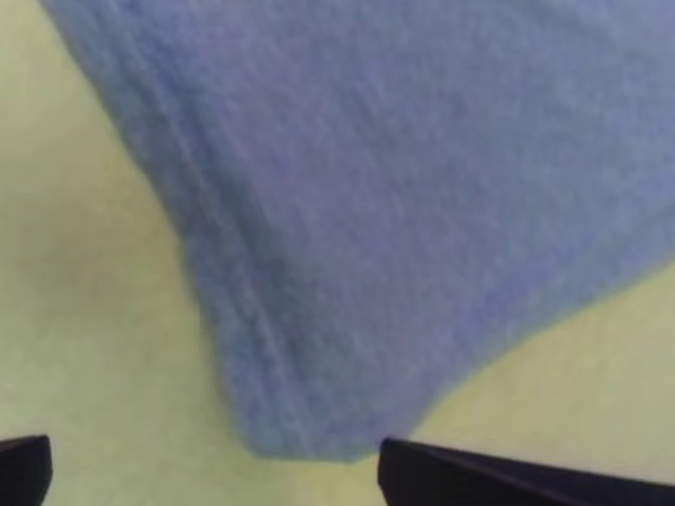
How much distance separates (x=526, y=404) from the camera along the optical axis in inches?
8.47

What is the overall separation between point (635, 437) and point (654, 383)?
0.030 m

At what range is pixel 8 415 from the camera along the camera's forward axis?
149 millimetres

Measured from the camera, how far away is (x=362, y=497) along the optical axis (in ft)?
0.658

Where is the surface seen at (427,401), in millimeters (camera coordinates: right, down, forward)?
(34, 53, 198)

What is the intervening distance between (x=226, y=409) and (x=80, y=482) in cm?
5.7

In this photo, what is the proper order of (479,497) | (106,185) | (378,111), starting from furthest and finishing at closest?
(378,111) > (106,185) > (479,497)

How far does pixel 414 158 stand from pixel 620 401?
161mm

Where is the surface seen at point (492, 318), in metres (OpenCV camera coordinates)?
(0.057, 0.023, 0.199)

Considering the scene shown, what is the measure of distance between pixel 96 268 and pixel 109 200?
0.067ft

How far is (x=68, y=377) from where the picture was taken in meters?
0.153

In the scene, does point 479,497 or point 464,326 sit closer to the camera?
point 479,497

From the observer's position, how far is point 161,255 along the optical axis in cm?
15.5

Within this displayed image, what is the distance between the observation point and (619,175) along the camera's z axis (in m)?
0.205

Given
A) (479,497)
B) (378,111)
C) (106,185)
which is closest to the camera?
(479,497)

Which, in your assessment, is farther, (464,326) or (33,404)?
(464,326)

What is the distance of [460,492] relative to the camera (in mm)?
83

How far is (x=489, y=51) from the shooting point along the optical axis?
0.175 metres

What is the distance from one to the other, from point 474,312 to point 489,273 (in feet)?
0.048

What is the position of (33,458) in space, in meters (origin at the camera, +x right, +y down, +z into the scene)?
(-0.055, 0.038, 0.087)

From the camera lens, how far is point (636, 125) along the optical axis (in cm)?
20.4

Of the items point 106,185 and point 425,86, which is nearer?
point 106,185

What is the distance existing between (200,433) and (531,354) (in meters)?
0.129
